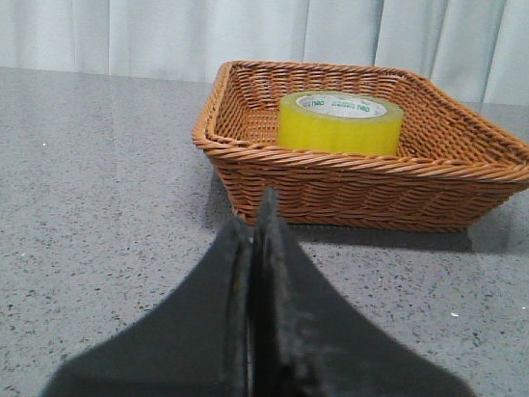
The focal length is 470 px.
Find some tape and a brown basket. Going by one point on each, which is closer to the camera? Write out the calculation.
Tape: pixel (319, 119), depth: about 38.5 cm
Brown basket: pixel (458, 166), depth: about 30.0 cm
Comparison: 30.0 < 38.5
Answer: brown basket
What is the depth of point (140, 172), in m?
0.416
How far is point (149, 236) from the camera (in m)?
0.317
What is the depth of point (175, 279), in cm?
27.5
